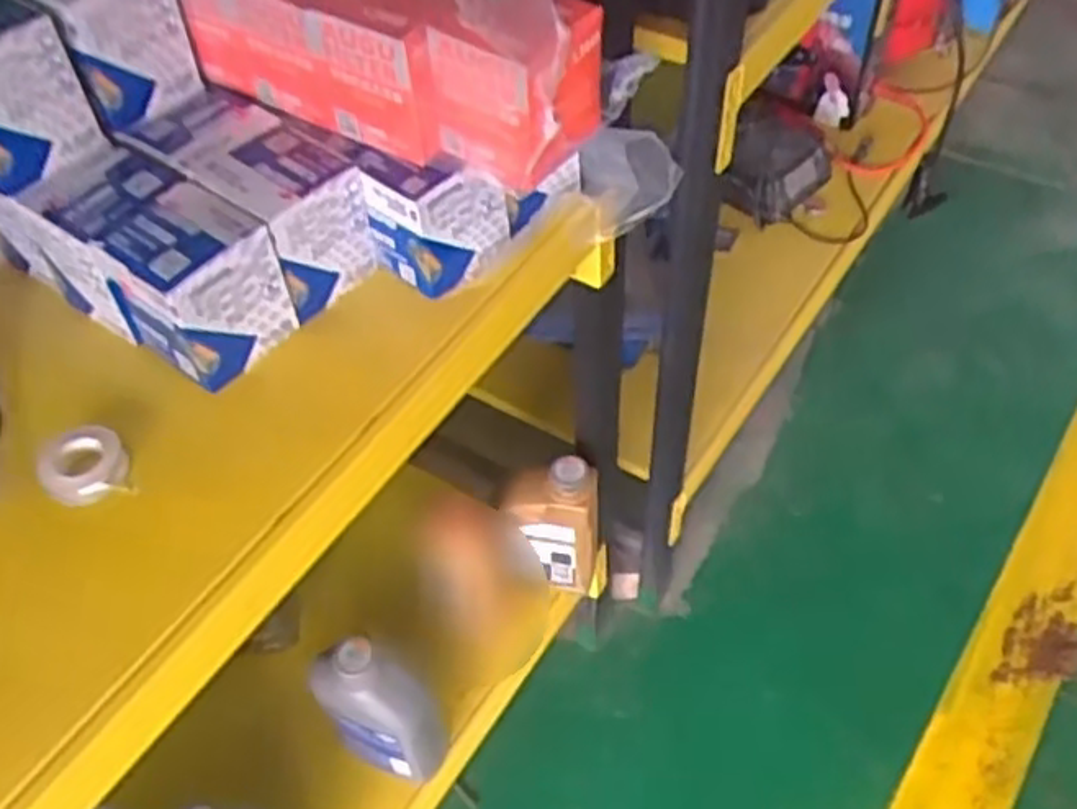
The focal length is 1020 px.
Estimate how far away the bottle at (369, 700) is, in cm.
98.3
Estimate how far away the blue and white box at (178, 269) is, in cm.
70.2
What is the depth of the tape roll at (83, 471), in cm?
65.0
